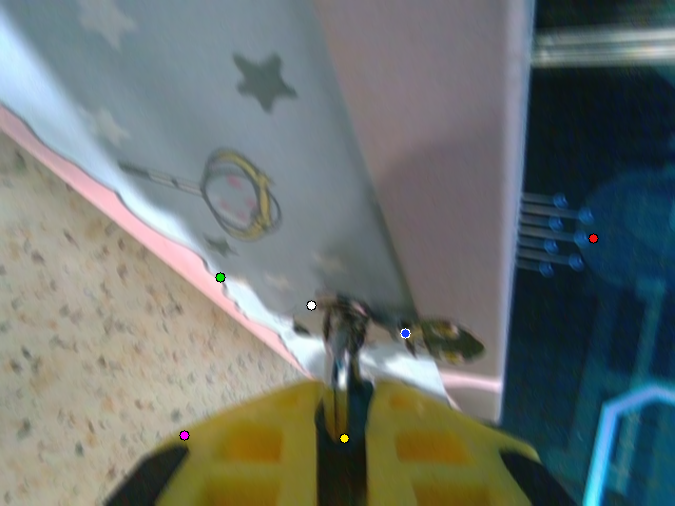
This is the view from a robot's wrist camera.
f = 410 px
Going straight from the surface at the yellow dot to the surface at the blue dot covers 2.3 centimeters.
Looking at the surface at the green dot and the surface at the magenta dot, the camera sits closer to the surface at the magenta dot.
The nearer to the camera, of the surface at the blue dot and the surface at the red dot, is the surface at the blue dot.
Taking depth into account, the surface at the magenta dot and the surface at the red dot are 69.6 centimeters apart.
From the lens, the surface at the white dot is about 8.6 centimeters away.
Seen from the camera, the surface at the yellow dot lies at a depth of 7.2 centimeters.
